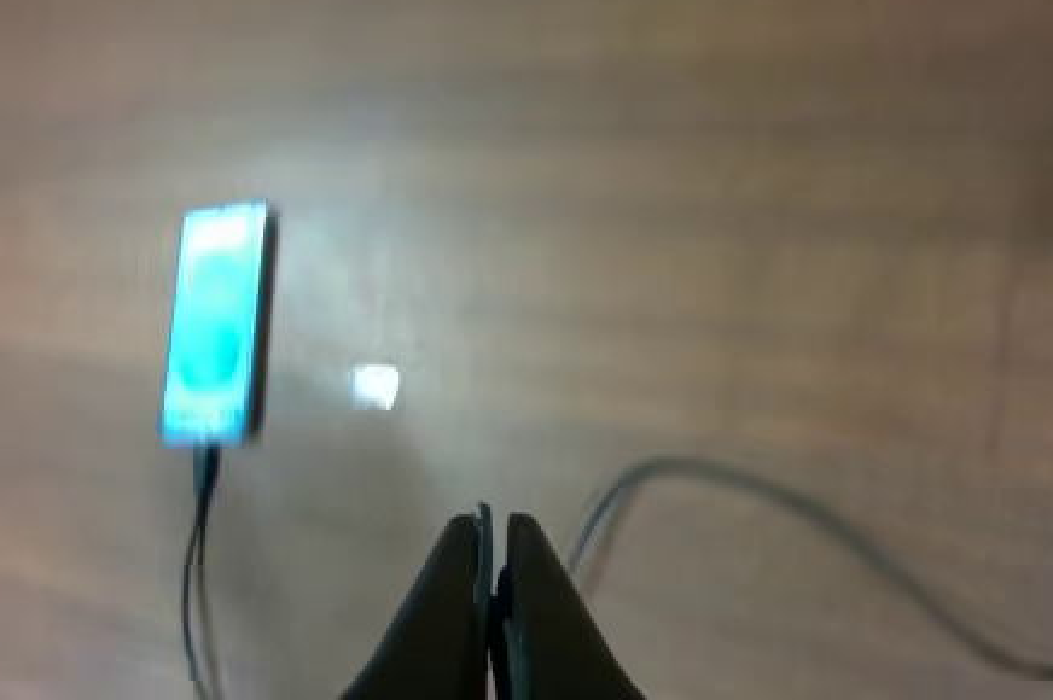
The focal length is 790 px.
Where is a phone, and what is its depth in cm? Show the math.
Position in the image: (220, 322)
Opposite edges: (208, 446), (230, 206)
Span in pixels = √((230 − 208)² + (446 − 206)²) = 241 px
Actual span ≈ 15.2 cm
Depth = focal length × actual span / span in pixels = 790 × 15.2 / 241 = 49.8 cm
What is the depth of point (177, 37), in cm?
57.7
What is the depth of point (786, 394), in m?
0.360
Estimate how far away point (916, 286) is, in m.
0.352
